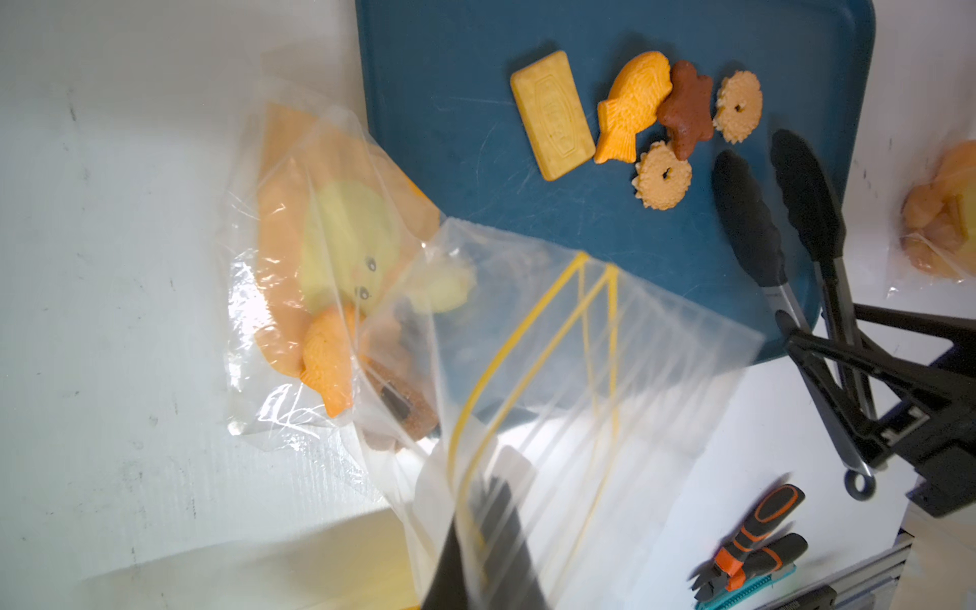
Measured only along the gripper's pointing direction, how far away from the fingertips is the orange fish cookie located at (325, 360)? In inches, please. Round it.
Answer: 3 inches in the pointing direction.
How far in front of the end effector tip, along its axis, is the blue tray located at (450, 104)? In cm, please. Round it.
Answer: Approximately 14 centimeters.
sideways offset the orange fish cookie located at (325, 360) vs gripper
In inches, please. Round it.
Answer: It comes to 3 inches to the left.
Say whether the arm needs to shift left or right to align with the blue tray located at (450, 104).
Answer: The blue tray located at (450, 104)? left.
